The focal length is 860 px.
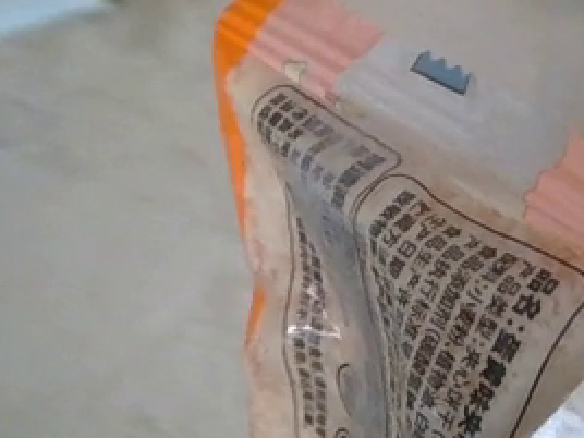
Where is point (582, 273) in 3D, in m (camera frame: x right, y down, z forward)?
(0.027, 0.005, 0.078)

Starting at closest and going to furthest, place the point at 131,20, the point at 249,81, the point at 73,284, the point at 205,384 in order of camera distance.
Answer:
the point at 249,81 → the point at 205,384 → the point at 131,20 → the point at 73,284

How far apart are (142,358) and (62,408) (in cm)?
5.9

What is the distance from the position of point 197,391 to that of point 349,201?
211 mm

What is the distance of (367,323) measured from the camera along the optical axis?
0.322ft

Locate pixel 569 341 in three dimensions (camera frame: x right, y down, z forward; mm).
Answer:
(26, 11, 77)

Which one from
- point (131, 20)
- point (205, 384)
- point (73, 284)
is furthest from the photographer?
point (73, 284)

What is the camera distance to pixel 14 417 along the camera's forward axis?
379 mm

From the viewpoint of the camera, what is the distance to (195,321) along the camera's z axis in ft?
0.965

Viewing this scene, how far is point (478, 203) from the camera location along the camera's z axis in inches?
3.41

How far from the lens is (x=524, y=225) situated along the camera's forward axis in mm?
83

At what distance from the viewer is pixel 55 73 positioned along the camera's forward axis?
34.9cm

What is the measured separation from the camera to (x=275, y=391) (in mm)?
128

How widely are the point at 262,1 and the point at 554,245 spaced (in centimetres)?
5.6

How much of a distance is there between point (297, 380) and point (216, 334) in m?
0.167

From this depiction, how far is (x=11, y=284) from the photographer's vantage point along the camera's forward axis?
376 millimetres

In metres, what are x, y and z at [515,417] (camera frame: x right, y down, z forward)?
(0.021, 0.019, 0.078)

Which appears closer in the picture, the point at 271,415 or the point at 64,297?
the point at 271,415

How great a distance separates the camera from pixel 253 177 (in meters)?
0.117

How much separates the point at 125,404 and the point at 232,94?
0.752ft

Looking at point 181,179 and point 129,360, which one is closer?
point 181,179

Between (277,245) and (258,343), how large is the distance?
19 mm

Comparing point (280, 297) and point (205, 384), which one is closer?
point (280, 297)
